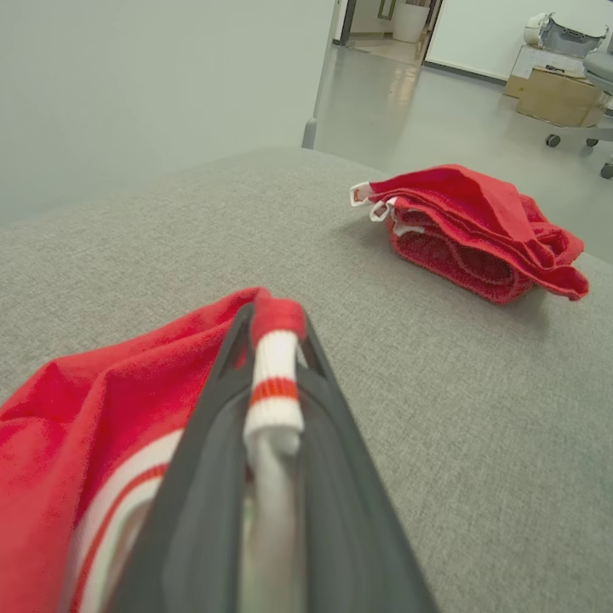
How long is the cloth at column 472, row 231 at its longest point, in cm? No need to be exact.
15cm
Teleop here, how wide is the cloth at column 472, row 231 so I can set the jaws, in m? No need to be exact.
0.07m
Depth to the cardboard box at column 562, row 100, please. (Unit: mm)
2644mm
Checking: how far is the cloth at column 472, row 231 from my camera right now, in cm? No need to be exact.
27cm
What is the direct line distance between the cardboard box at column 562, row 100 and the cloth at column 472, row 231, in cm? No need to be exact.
323cm
